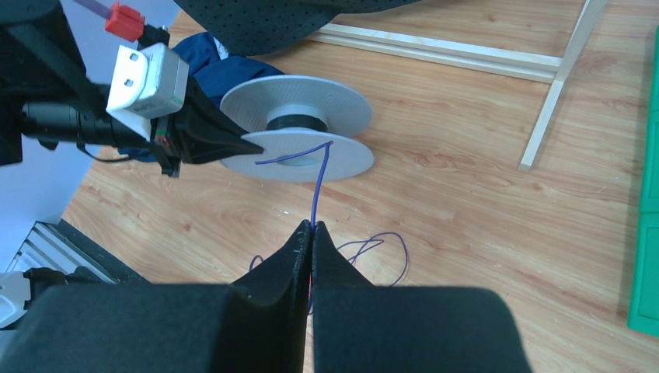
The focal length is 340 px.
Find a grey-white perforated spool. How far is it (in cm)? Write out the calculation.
Position in the image: (268, 97)
Edges: (222, 100), (371, 108)
Size in pixels = sqrt((371 - 222)**2 + (108 - 100)**2) = 149 px
Actual size ~ 18.2 cm
Depth = focal length * actual size / size in pixels = 340 * 18.2 / 149 = 41.5 cm
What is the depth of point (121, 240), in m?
0.65
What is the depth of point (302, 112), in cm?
40.6
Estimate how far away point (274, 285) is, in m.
0.08
